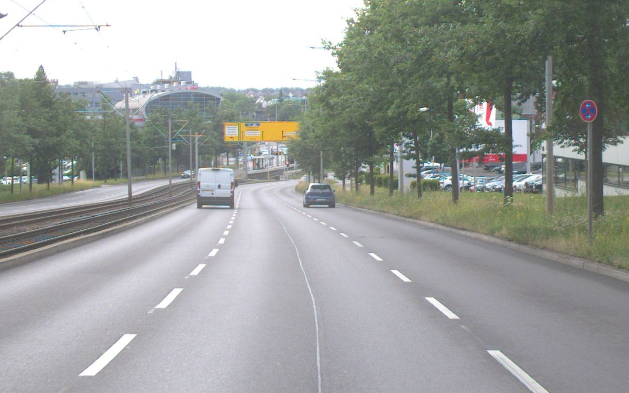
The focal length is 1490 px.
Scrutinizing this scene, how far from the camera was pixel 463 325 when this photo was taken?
15.5m

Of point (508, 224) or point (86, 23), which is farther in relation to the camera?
point (86, 23)

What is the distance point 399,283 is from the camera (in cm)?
2166

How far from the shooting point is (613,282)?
22152 mm

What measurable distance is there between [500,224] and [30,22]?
14.3 meters

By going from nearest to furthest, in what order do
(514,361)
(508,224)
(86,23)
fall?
1. (514,361)
2. (508,224)
3. (86,23)

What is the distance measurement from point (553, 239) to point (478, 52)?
165 inches

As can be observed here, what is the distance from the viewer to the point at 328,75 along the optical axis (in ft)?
260

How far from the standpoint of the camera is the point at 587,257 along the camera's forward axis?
26.4 metres

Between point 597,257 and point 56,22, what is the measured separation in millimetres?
21162

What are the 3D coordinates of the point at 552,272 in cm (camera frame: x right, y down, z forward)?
(393, 124, 2460)

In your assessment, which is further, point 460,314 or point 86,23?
point 86,23

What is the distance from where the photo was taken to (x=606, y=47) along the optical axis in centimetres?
3221

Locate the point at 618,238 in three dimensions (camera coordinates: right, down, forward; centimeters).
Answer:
(521, 71, 2546)

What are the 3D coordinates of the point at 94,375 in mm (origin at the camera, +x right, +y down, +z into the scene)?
(-1666, 1348, 11304)

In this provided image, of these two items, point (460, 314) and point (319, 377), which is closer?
point (319, 377)

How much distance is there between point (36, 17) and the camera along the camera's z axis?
42.2 metres

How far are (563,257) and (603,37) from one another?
504 centimetres

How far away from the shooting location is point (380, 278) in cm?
2248

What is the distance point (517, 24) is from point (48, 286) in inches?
619

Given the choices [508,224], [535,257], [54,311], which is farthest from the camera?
[508,224]

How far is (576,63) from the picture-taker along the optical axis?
111ft

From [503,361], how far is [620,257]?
489 inches
